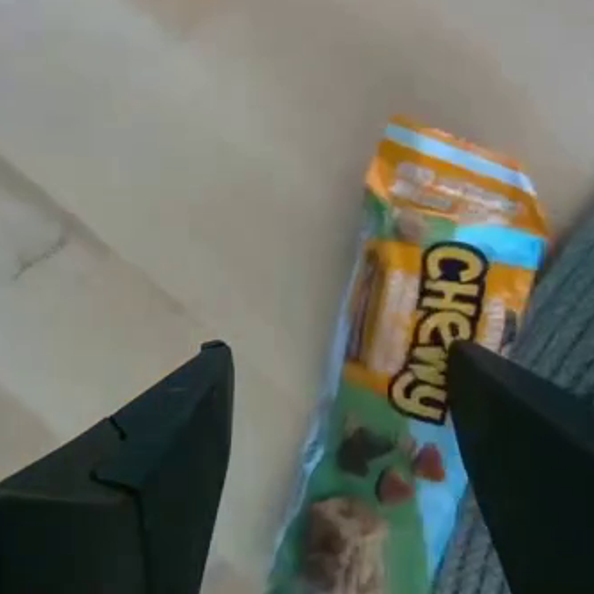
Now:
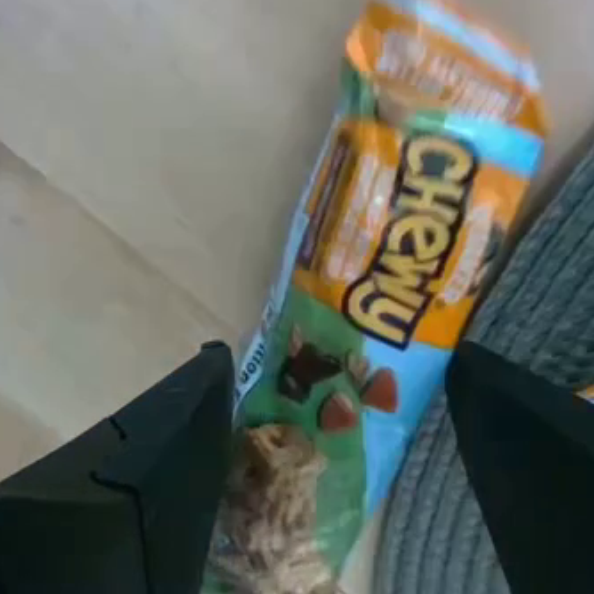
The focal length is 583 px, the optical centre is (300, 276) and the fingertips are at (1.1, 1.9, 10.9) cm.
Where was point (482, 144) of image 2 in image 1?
[490, 249]
